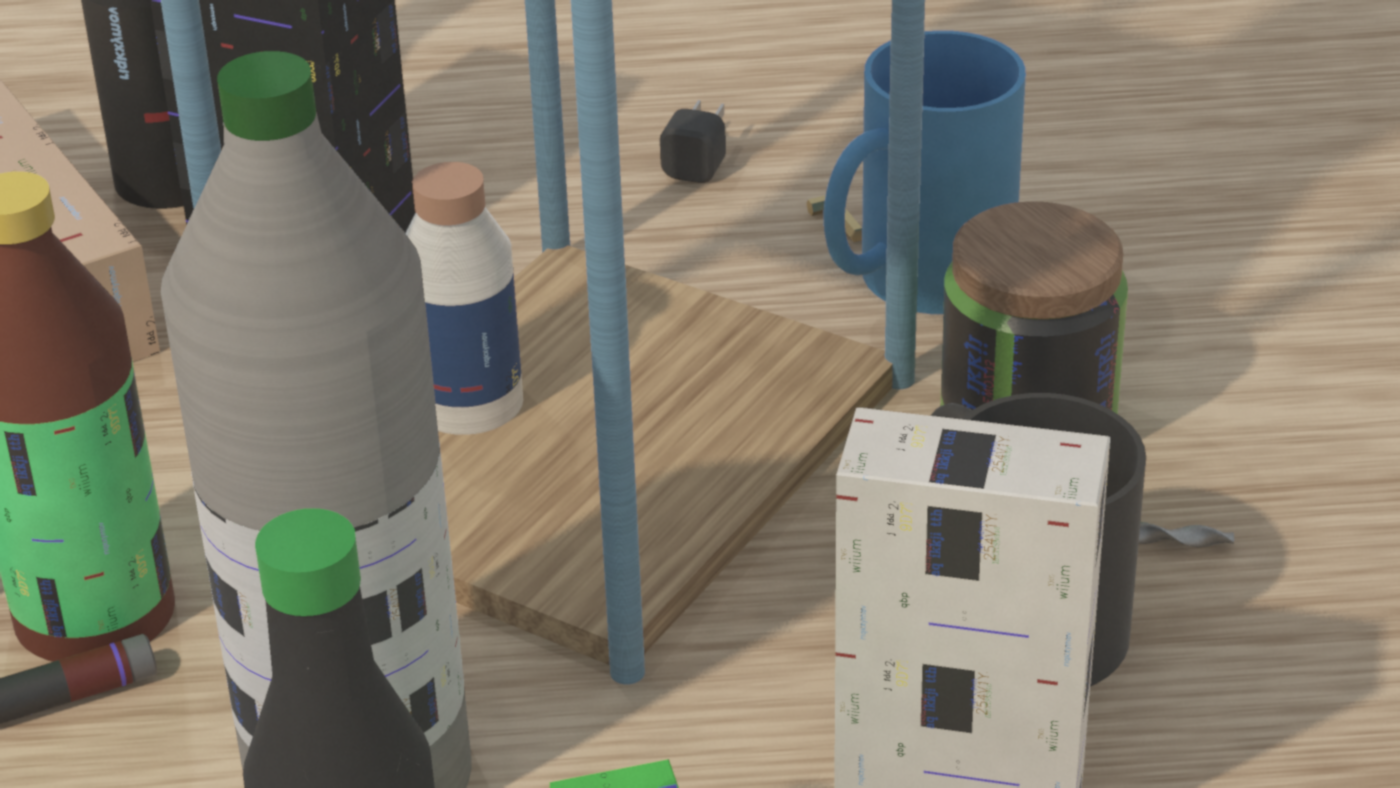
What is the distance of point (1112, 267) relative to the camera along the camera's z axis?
1.17m

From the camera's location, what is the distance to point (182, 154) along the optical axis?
1336 millimetres

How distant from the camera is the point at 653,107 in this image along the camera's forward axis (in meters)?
1.48

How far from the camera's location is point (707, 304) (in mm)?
1302

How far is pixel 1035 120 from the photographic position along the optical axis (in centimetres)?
145.5

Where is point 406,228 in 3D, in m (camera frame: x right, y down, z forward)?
(-0.146, -0.082, 1.381)

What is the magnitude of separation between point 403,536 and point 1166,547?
1.197 ft

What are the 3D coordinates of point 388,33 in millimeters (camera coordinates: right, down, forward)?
(-148, -171, 1317)

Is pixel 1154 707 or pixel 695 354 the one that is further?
pixel 695 354

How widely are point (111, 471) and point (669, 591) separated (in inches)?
9.05

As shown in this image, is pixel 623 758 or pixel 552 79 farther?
pixel 552 79

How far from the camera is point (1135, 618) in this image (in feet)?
3.73

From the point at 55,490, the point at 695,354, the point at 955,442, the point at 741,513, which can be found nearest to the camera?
the point at 955,442

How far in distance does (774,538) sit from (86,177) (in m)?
0.46

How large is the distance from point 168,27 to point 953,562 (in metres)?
0.36

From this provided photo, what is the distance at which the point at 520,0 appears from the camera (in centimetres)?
157.4

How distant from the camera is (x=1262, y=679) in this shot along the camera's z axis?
3.633ft
